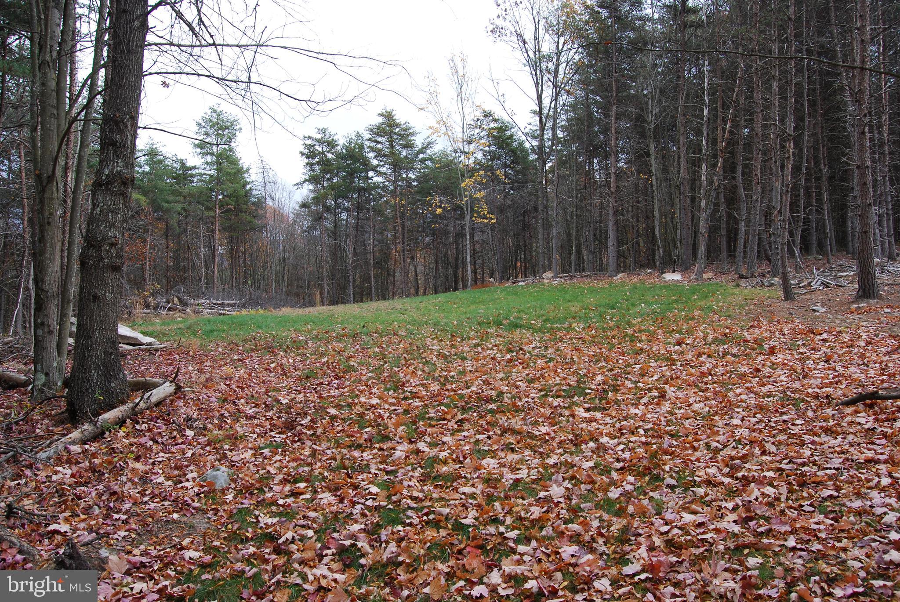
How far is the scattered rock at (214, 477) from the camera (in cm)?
548.0
